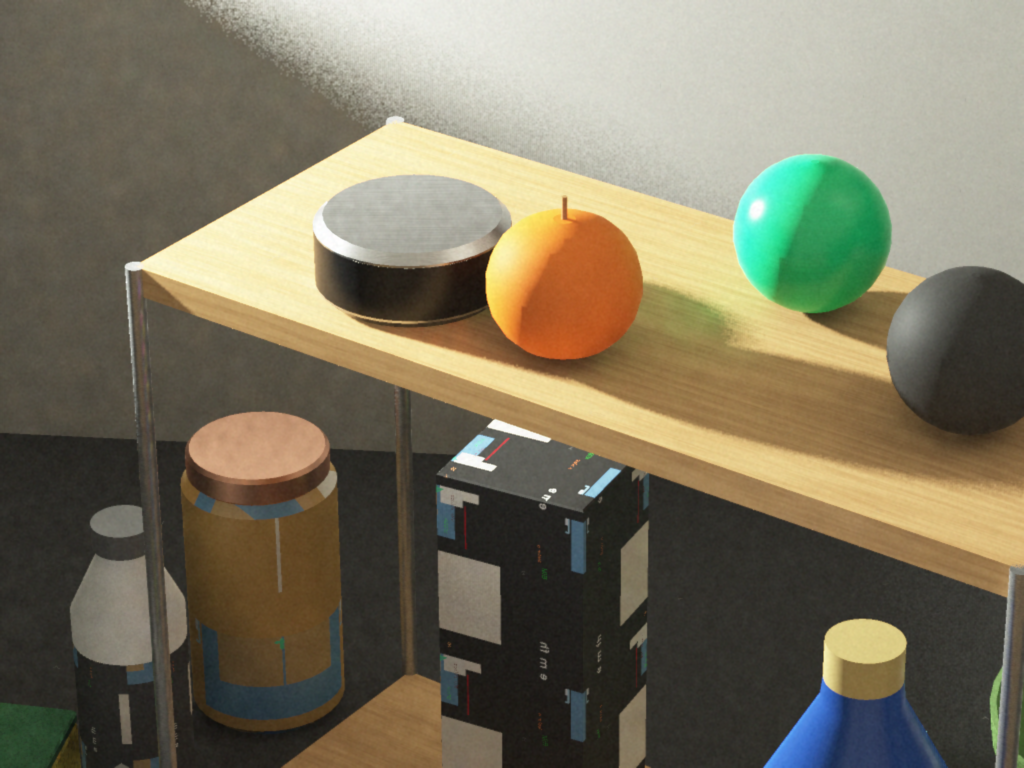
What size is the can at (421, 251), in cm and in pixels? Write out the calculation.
True span ≈ 7.7 cm
Edge pixels: (314, 251), (493, 251)
Span in pixels = 493 - 314 = 179 px
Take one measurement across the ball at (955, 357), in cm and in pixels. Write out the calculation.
True span ≈ 6.5 cm
Edge pixels: (955, 267), (955, 433)
Span in pixels = 433 - 267 = 166 px
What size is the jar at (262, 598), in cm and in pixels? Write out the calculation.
True span ≈ 16.4 cm
Edge pixels: (256, 412), (268, 733)
Span in pixels = sqrt((268 - 256)^2 + (733 - 412)^2) = 321 px
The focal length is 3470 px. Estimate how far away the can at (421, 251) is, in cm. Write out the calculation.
Depth = focal length * true span / span in pixels = 3470 * 7.7 / 179 = 149.3 cm
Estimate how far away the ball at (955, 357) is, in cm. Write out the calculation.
Depth = focal length * true span / span in pixels = 3470 * 6.5 / 166 = 135.9 cm
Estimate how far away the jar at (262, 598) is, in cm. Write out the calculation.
Depth = focal length * true span / span in pixels = 3470 * 16.4 / 321 = 177.3 cm
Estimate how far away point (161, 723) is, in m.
1.63
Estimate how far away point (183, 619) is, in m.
1.68
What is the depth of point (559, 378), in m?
1.42
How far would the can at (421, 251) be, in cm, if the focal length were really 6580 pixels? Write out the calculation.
Depth = focal length * true span / span in pixels = 6580 * 7.7 / 179 = 283.1 cm
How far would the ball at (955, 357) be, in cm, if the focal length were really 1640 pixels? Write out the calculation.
Depth = focal length * true span / span in pixels = 1640 * 6.5 / 166 = 64.2 cm
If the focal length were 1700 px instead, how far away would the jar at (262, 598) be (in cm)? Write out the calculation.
Depth = focal length * true span / span in pixels = 1700 * 16.4 / 321 = 86.9 cm
